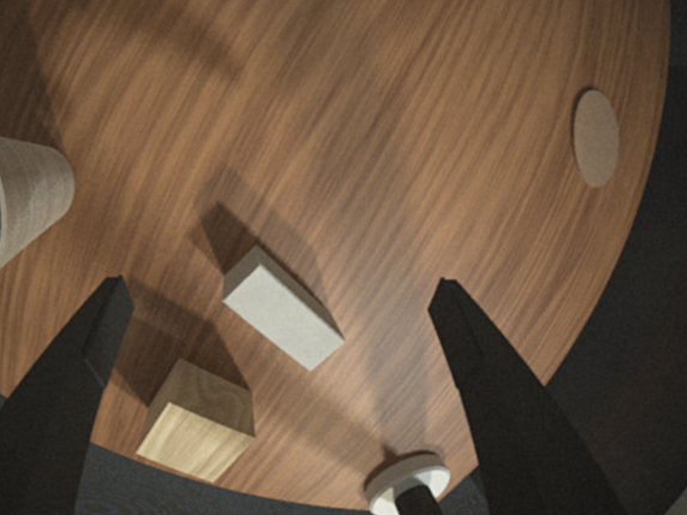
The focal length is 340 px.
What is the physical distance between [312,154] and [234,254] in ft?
0.23

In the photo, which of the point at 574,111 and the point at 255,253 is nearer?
the point at 255,253

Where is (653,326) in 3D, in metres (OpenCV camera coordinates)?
(0.470, 0.102, 0.362)

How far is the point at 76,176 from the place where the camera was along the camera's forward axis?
0.15 m

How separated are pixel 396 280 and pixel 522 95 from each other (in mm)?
166

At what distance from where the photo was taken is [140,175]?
158 millimetres

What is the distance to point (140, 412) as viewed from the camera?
20.2 cm

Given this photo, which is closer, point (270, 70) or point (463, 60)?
point (270, 70)

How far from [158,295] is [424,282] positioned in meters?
0.17

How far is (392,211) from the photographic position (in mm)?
208

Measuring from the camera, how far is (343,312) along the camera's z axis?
22.0 centimetres

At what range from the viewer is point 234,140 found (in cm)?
16.9

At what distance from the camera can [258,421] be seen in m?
0.23

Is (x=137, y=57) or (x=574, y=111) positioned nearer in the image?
(x=137, y=57)

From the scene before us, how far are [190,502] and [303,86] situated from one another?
2.16m

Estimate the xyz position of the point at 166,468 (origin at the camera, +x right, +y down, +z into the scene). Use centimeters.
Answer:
(-14.1, 18.4, 22.6)

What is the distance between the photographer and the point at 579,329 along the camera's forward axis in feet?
1.04

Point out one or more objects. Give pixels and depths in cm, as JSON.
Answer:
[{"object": "block", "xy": [280, 309], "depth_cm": 17.0}, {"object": "coaster", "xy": [594, 138], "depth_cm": 24.2}]
